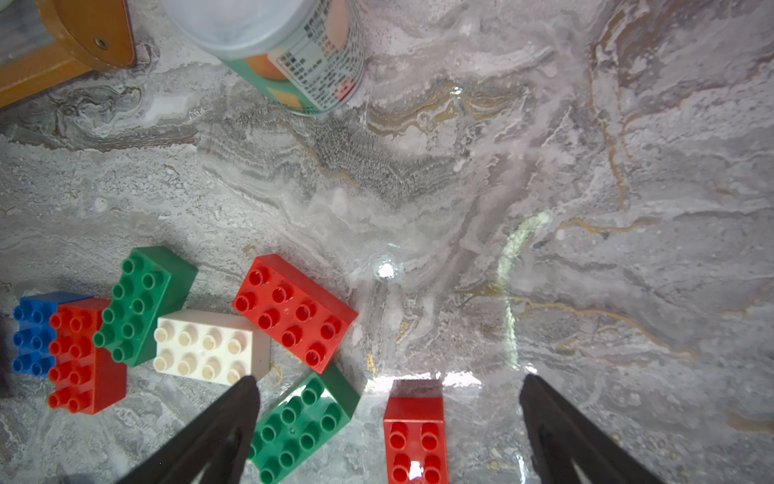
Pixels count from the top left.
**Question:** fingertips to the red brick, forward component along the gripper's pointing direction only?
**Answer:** 0.020 metres

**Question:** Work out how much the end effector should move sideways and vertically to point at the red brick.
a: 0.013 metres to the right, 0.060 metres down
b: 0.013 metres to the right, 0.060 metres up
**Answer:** a: 0.013 metres to the right, 0.060 metres down

